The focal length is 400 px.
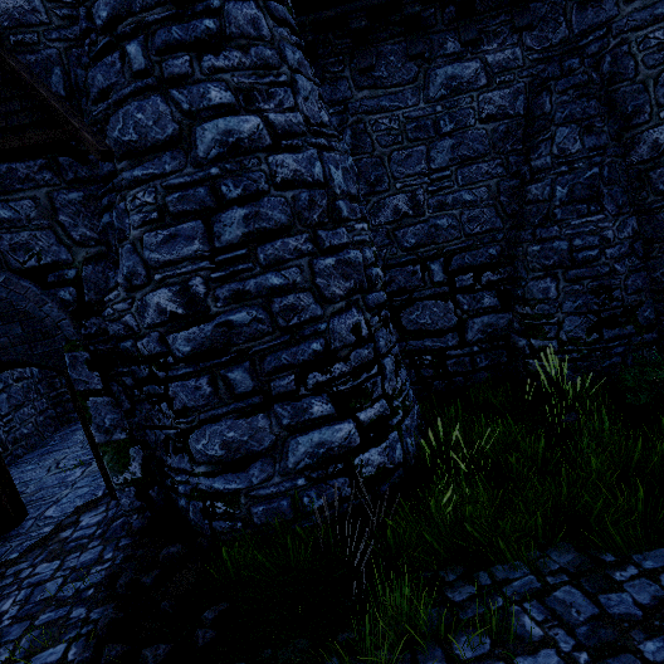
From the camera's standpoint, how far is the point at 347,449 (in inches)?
219

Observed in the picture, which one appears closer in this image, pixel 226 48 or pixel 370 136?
pixel 226 48

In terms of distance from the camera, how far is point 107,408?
6.02 meters

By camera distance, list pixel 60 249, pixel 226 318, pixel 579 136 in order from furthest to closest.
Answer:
1. pixel 579 136
2. pixel 60 249
3. pixel 226 318

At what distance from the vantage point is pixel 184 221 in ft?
17.0

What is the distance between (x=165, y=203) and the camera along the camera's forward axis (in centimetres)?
519

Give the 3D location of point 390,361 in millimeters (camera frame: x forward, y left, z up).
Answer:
(6213, -923, -472)

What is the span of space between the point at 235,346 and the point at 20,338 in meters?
4.03

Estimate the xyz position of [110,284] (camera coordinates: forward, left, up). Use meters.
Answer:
(5.91, 3.11, 0.65)

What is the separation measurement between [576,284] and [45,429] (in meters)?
14.7

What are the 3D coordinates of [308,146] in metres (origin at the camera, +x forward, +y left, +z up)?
(5.59, 0.30, 2.49)

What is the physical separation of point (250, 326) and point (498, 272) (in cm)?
579

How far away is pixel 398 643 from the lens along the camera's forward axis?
10.9 ft

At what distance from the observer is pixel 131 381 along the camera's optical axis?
6218 mm

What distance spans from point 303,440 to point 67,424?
11653 millimetres

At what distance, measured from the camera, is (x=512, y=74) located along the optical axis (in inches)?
308

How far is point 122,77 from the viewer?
208 inches

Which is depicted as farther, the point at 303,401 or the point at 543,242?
the point at 543,242

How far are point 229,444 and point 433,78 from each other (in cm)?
772

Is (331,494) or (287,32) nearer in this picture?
(331,494)

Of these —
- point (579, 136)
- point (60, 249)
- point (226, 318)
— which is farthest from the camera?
point (579, 136)

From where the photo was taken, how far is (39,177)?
5703mm

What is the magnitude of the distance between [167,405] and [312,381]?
210cm
